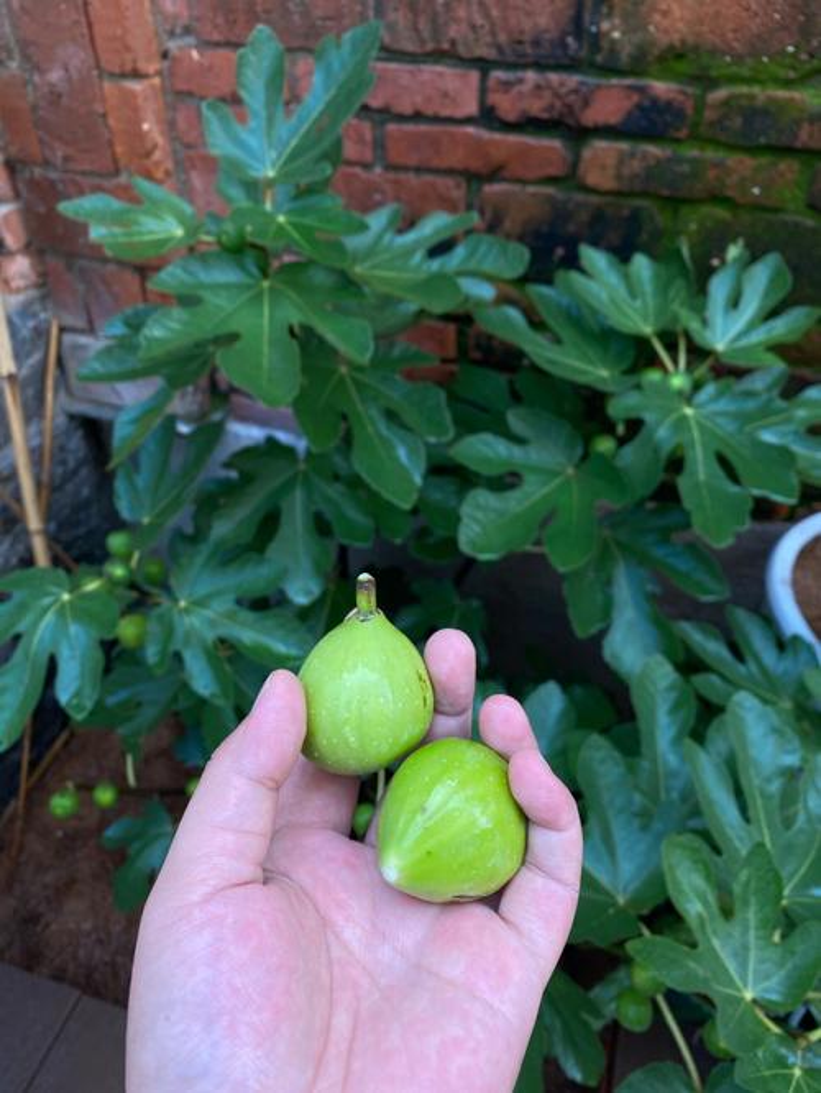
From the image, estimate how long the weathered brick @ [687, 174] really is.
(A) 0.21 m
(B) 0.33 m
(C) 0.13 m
A

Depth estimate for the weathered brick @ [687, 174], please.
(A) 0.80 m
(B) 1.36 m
B

